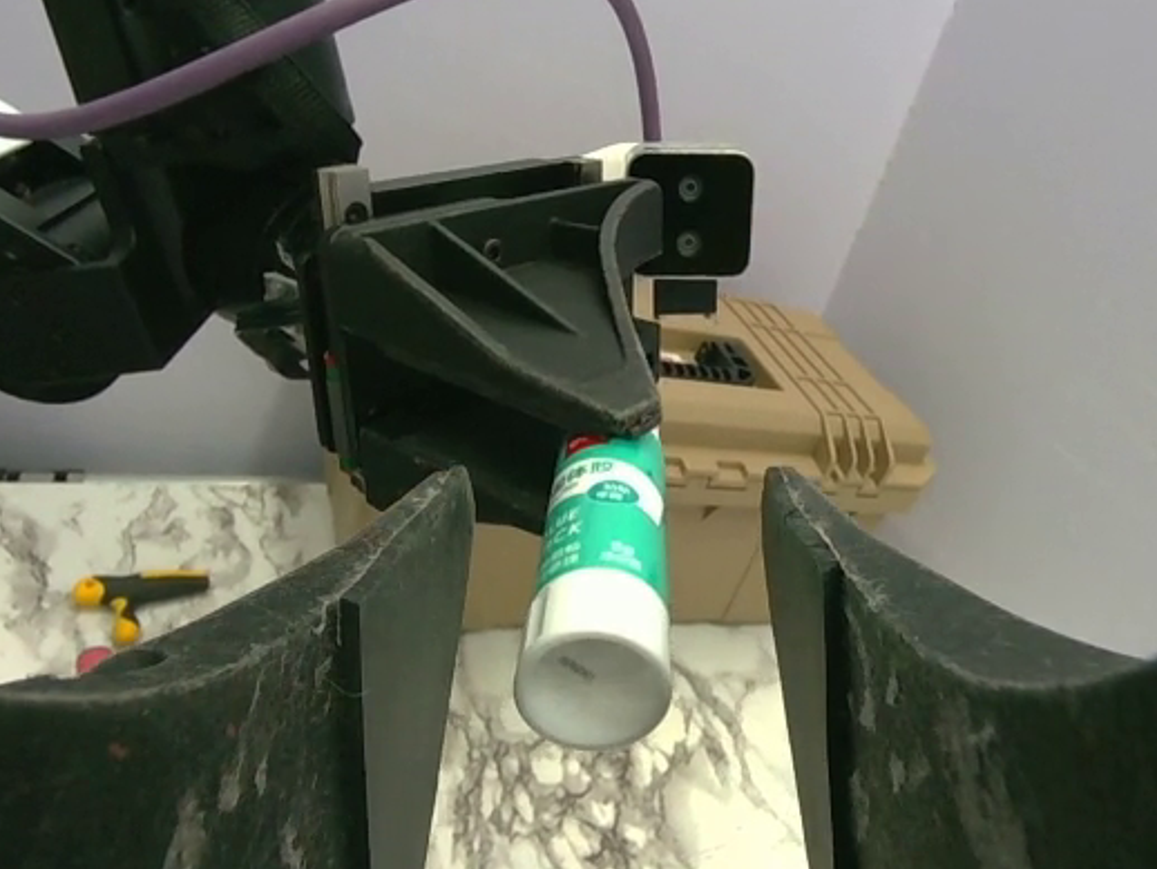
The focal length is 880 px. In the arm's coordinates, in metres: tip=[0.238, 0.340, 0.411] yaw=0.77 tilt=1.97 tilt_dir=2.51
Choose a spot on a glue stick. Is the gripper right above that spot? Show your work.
Glue stick: at (595, 573)
Spot straight below the gripper: (615, 489)
Offset right in the picture: about -0.004 m
Offset up in the picture: about -0.034 m
Picture right, in the arm's axes = (cos(yaw), sin(yaw)) = (cos(0.77), sin(0.77)) = (0.718, 0.696)
Picture up, in the arm's axes = (-sin(yaw), cos(yaw)) = (-0.696, 0.718)
Move = offset right * picture right + offset up * picture up = -0.004 * (0.718, 0.696) + (-0.034) * (-0.696, 0.718) = (0.021, -0.027) m
Goal = tip + move = (0.238, 0.340) + (0.021, -0.027) = (0.259, 0.313) m
Length of the move = sqrt(0.021^2 + (-0.027)^2) = 0.034 m
Lined up (within 0.02 m)? 0.034 >= 0.02, so no
